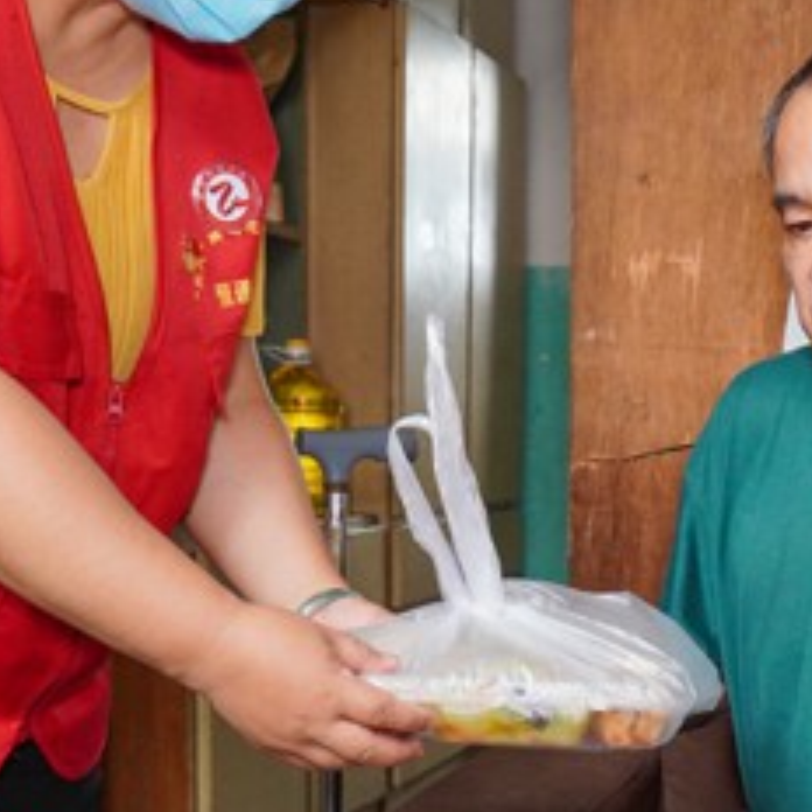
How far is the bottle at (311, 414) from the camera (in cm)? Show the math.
Edges: (272, 352), (324, 492)
Real size ≈ 27.5 cm
Size in pixels = √((324 - 272)² + (492 - 352)²) = 149 px
Focal length ≈ 1840 px
Distance from the camera = focal length × real size / size in pixels = 1840 × 27.5 / 149 = 339.6 cm
